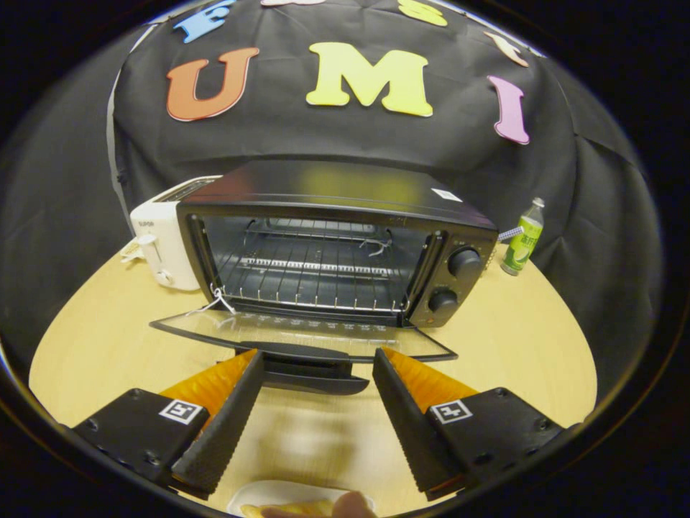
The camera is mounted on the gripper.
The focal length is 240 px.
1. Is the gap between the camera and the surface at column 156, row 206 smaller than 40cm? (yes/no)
yes
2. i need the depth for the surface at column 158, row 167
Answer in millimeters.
Depth: 508mm.
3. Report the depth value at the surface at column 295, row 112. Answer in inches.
About 19.1in.
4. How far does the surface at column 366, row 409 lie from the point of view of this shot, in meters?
The depth is 0.204m.
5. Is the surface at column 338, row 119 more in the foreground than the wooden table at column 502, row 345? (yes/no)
no
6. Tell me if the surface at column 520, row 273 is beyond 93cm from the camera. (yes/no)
no
